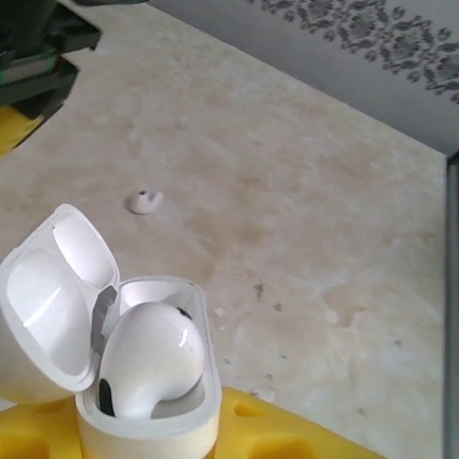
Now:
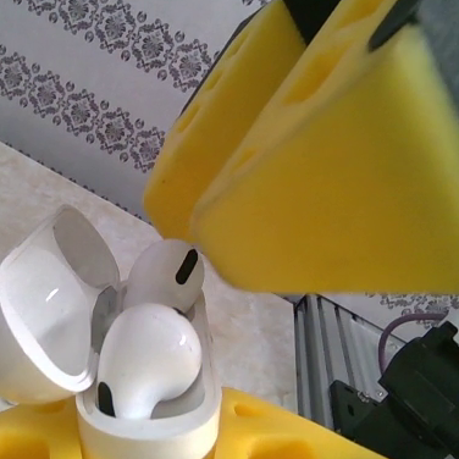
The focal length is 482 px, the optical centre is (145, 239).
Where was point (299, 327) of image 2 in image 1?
[452, 180]
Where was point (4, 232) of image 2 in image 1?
[123, 69]
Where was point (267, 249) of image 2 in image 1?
out of view
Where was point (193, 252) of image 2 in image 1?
moved
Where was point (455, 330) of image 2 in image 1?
out of view
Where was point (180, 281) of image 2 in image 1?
moved
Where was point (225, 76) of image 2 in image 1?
moved
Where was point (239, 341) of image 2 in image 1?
[378, 183]
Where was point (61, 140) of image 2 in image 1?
out of view
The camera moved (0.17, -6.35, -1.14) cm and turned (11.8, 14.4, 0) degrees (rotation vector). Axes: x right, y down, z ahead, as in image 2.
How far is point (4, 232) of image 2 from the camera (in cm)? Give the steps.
In image 1: (123, 69)
Lens distortion: small
With the camera's turn undone = (123, 69) rotated by (-11.8, -14.4, 0) degrees = (1, 170)
Parallax in y = 170 − 232 = -62 px
Pixels from centre = 170 − 239 = -69 px
Depth = (focal length × move down − pixels from centre × move ahead) / parallax = (482 × (-6.35) − (-69) × (-1.14)) / (-62) = (-3060.7 − 78.66) / (-62) = -3139.36 / (-62) = 50.6 cm
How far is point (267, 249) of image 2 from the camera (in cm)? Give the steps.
In image 1: out of view, so can't triangulate
Depth by eye ≈ 7.1 cm
